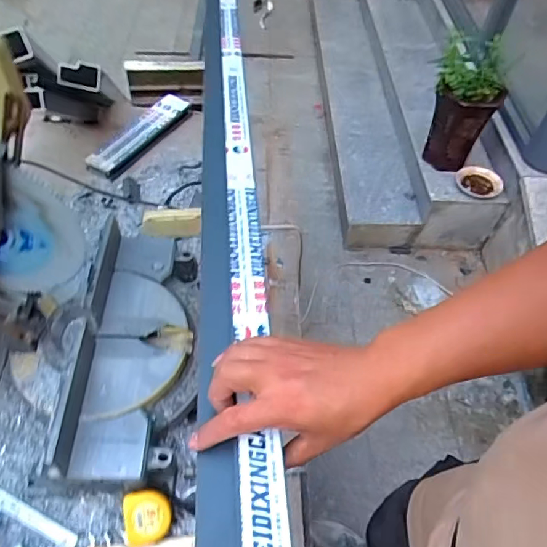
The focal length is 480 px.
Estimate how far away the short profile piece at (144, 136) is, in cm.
121.5
